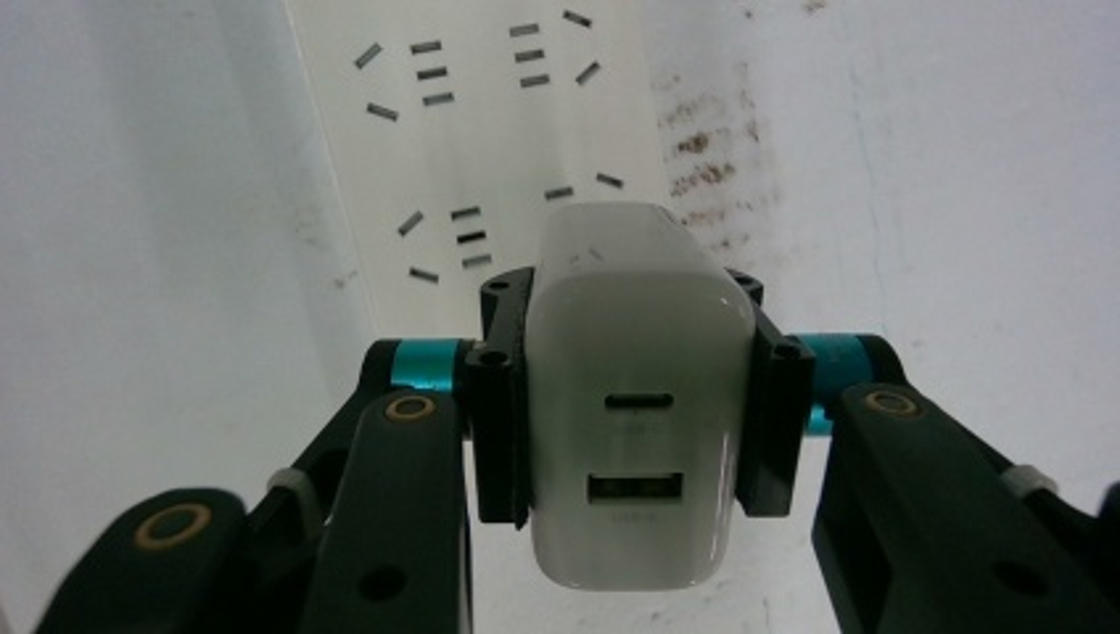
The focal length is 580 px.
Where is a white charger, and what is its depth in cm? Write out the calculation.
Pixel: (640, 323)
Edge pixels: (529, 396), (743, 396)
Apparent size = 743 - 529 = 214 px
Actual size ≈ 3.1 cm
Distance from the camera = focal length × actual size / apparent size = 580 × 3.1 / 214 = 8.4 cm
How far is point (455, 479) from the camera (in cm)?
6.2
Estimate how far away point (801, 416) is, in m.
0.08
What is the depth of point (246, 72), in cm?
16.1
